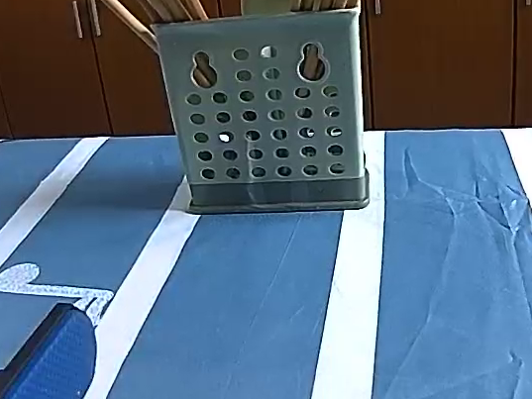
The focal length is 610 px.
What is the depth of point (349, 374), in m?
0.28
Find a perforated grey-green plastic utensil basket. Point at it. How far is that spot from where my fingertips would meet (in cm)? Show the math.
Where the fingertips would meet: at (356, 298), depth: about 12.9 cm
Perforated grey-green plastic utensil basket: at (271, 136), depth: about 40.2 cm
Forward = object depth - fingertip depth = 40.2 - 12.9 = 27.3 cm
Right of the fingertips: about -5.3 cm
Down from the fingertips: about -3.2 cm
Distance = sqrt(forward^2 + right^2 + down^2) = sqrt(27.3^2 + (-5.3)^2 + (-3.2)^2) = 28.0 cm
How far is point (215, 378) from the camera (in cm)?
28.1
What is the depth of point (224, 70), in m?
0.38
